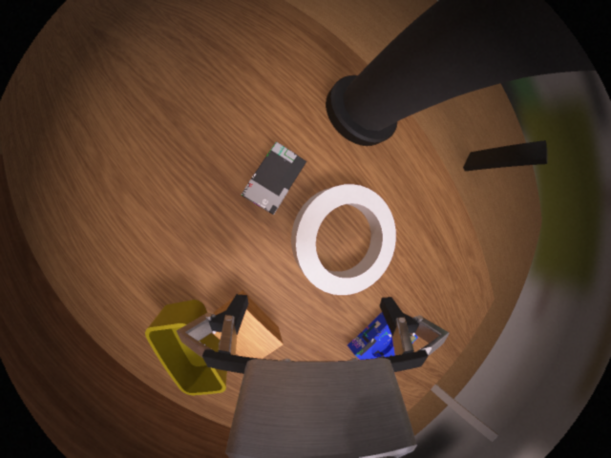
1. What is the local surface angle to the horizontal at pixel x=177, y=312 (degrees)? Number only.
90
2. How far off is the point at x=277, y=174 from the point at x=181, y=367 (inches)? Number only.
9.2
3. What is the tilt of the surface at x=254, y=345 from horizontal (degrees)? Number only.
0
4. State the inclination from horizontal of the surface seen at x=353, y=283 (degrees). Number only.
0
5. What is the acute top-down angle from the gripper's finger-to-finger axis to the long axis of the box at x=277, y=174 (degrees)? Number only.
60
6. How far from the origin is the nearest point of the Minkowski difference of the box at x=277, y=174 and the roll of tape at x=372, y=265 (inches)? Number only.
0.9
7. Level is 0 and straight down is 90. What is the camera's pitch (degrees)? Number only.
74
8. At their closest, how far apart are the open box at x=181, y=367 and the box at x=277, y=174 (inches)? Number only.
4.7
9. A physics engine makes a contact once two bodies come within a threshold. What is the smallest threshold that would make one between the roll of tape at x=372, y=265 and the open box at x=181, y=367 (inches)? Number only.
4.4
